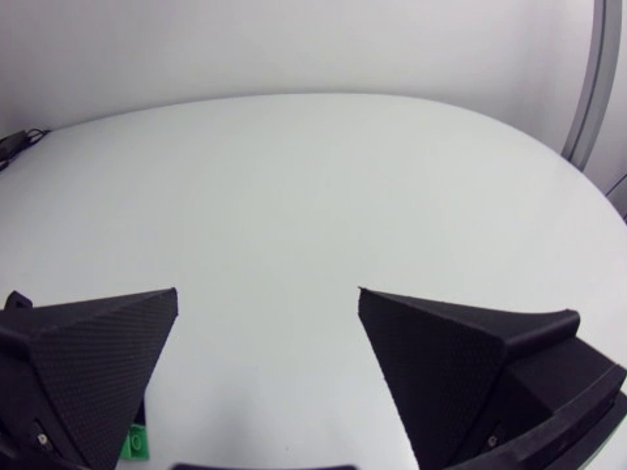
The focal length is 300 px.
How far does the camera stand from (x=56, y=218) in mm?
372

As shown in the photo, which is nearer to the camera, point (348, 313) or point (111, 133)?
point (348, 313)

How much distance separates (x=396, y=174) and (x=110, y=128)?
69.7 centimetres

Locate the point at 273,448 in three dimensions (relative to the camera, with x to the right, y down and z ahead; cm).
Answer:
(-2.4, 16.5, 18.5)

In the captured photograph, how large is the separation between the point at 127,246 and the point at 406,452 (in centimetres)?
38.2

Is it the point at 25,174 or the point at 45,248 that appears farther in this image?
the point at 25,174

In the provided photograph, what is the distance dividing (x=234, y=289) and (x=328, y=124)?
0.36m

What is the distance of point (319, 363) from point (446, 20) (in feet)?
2.28

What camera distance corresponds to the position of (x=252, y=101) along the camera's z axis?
2.033 ft

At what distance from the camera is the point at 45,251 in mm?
319

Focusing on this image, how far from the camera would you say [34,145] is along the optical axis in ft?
2.09

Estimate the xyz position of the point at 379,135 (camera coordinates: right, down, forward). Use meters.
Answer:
(0.118, -0.171, 0.489)

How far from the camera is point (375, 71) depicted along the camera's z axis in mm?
600

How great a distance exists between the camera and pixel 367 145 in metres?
0.47

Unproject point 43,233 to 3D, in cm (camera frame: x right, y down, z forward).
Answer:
(-44.8, 0.4, 34.7)

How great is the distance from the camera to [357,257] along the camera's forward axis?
0.31 meters

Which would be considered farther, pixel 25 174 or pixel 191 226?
pixel 25 174

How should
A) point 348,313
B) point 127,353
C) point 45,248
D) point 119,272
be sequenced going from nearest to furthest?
point 127,353, point 348,313, point 119,272, point 45,248

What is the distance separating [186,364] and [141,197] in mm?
282

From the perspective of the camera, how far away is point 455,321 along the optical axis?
62mm

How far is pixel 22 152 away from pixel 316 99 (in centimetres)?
100.0

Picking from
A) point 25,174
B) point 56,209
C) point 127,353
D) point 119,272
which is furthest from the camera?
point 25,174

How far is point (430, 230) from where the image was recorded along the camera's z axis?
0.34 meters
